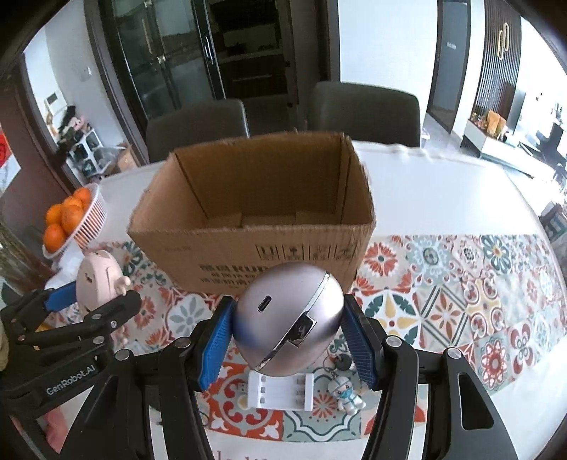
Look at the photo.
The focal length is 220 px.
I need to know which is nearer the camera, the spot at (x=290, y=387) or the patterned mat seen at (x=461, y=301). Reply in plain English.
The spot at (x=290, y=387) is the nearer one.
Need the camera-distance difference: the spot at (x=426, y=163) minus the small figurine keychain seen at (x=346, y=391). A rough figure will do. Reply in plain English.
It's 10 in farther away.
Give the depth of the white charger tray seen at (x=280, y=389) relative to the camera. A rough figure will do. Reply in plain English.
About 8 in.
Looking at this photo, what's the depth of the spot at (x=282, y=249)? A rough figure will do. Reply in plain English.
About 7 in.
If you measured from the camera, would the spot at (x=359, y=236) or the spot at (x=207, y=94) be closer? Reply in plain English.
Pretty sure it's the spot at (x=359, y=236).
